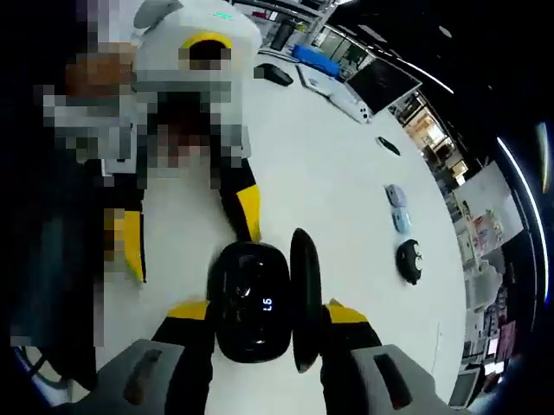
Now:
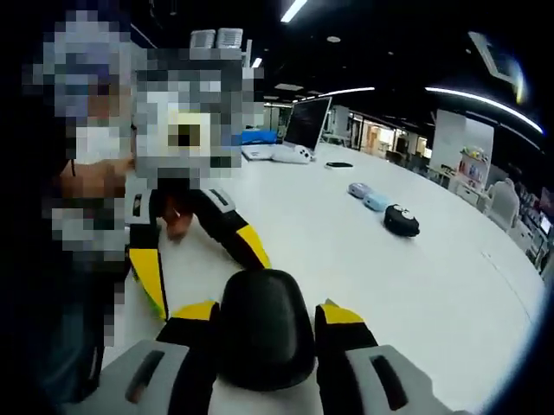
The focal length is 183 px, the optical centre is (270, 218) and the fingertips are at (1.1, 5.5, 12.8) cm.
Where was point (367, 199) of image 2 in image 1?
[398, 213]
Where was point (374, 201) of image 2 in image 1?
[402, 221]
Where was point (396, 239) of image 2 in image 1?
[397, 275]
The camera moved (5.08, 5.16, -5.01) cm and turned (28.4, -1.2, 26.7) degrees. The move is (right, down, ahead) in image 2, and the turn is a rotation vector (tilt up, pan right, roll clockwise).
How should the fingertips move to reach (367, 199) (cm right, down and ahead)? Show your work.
Match in image 1: (398, 213)
Lens distortion: too large to triangulate
Estimated depth ≈ 31.2 cm
Right of the camera ≈ 18.4 cm
Down from the camera ≈ -3.7 cm
Offset = (right, down, depth) − fingertips = (18.4, -3.7, 31.2) − (1.1, 5.5, 12.8) = (17.3, -9.2, 18.4) cm
Between the fingers? no
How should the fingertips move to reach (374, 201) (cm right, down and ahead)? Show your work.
Match in image 1: (402, 221)
Lens distortion: too large to triangulate
Estimated depth ≈ 29.7 cm
Right of the camera ≈ 19.0 cm
Down from the camera ≈ -3.1 cm
Offset = (right, down, depth) − fingertips = (19.0, -3.1, 29.7) − (1.1, 5.5, 12.8) = (17.9, -8.6, 16.9) cm
Between the fingers? no
